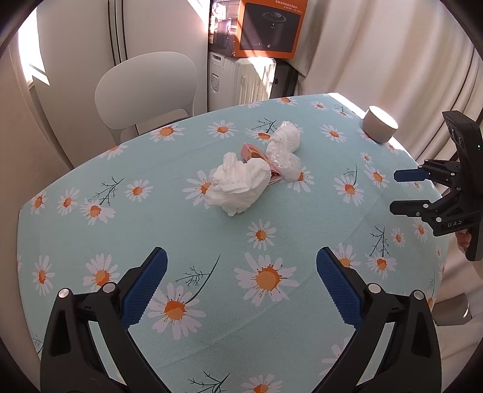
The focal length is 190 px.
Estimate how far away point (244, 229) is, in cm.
21.9
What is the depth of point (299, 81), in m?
1.038
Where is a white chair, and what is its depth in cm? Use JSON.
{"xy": [148, 90], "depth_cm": 53.5}
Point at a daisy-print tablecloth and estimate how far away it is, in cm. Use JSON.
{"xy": [271, 317], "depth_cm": 16.3}
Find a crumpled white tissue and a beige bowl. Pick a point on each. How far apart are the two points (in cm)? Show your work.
Crumpled white tissue: at (238, 184), depth: about 17.6 cm
Beige bowl: at (378, 127), depth: about 34.3 cm
Offset in the image plane: about 38.0 cm
Depth offset = 34.3 - 17.6 = 16.7 cm
Total distance = sqrt(offset in the image plane^2 + depth offset^2) = sqrt(38.0^2 + 16.7^2) = 41.5 cm
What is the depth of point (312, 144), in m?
0.327
